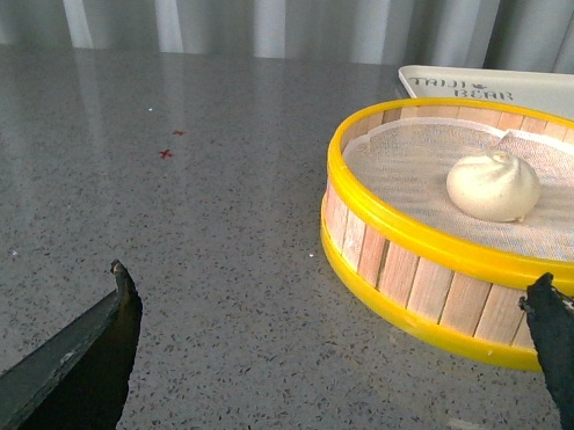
At what distance from the camera does the yellow-rimmed wooden steamer basket located at (416, 276) appear? approx. 237 mm
How wide does the cream-white pleated bun located at (493, 186) measure? approx. 58 mm
In this picture, how far from the camera is the cream-white pleated bun located at (493, 186)? approx. 291 mm
